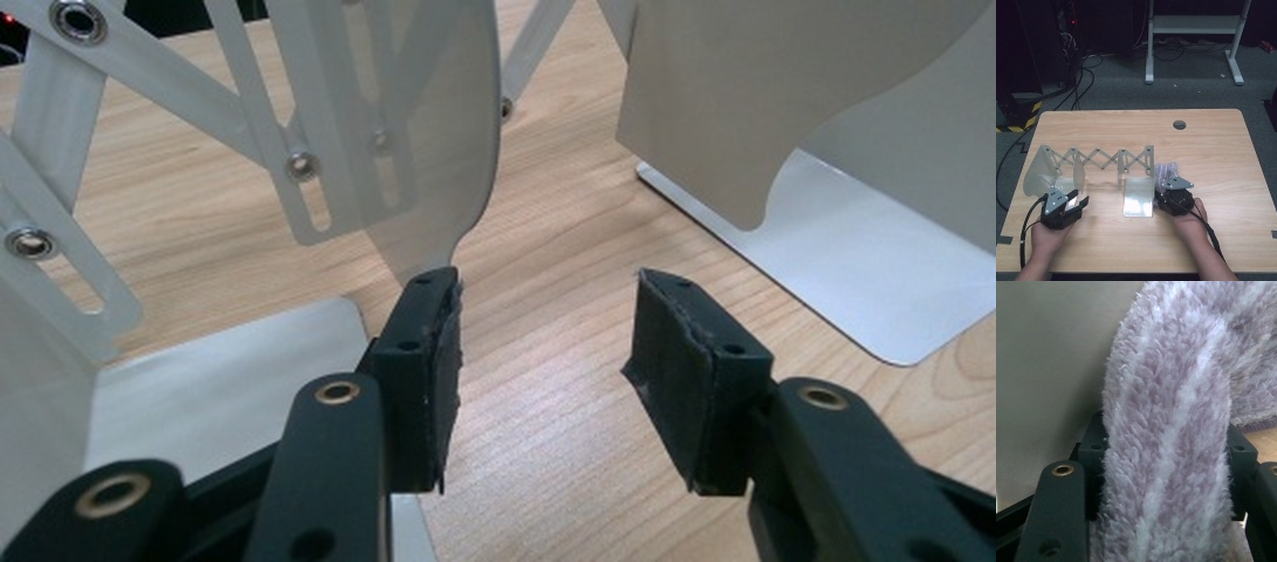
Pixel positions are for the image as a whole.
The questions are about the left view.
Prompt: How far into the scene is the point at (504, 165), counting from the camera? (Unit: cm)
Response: About 25.1 cm.

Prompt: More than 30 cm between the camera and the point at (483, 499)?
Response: No.

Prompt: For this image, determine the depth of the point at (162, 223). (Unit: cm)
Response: About 22.1 cm.

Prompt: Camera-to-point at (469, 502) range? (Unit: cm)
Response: About 13.8 cm.

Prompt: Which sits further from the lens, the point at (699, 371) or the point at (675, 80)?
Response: The point at (675, 80).

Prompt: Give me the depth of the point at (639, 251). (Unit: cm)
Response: About 20.6 cm.

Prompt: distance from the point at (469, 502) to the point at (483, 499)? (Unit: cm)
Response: About 0.4 cm.

